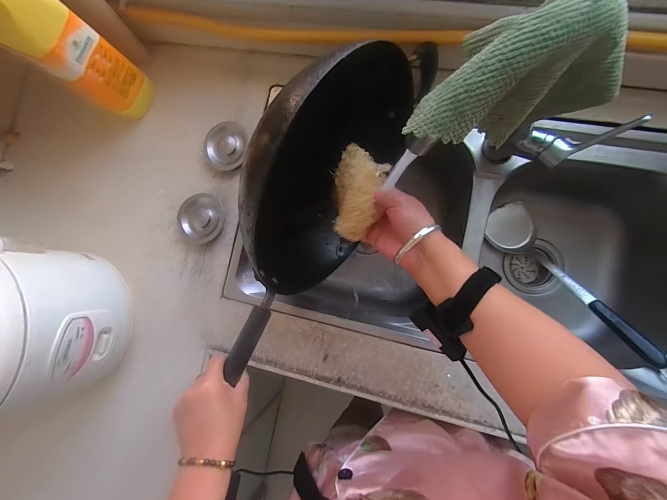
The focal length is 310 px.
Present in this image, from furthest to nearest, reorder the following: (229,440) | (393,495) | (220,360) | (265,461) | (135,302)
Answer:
1. (265,461)
2. (135,302)
3. (220,360)
4. (229,440)
5. (393,495)

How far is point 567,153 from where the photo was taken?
382 mm

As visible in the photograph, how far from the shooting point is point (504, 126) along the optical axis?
0.859 ft

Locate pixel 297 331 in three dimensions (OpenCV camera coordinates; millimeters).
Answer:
(-58, 131, 491)

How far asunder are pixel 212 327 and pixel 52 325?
0.662 feet

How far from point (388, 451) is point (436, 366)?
14.0cm

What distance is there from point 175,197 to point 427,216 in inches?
17.39

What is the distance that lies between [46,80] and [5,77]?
5.9 cm

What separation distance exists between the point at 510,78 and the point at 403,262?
191mm

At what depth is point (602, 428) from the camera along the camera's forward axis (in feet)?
0.692

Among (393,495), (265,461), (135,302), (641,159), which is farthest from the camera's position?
(265,461)

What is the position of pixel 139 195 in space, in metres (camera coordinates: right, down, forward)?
(-0.362, -0.102, 0.571)

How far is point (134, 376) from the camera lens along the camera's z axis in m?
0.521

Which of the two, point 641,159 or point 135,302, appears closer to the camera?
point 641,159

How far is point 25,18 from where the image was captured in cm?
36.7

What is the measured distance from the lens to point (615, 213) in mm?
555

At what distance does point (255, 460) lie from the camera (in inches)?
43.54

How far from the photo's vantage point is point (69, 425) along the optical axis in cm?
60.5

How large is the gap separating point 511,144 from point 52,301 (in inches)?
25.23

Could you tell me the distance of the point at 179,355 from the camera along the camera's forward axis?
51.3 centimetres

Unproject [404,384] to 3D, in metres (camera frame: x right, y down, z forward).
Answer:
(0.106, 0.201, 0.460)

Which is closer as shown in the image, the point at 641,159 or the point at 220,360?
the point at 220,360
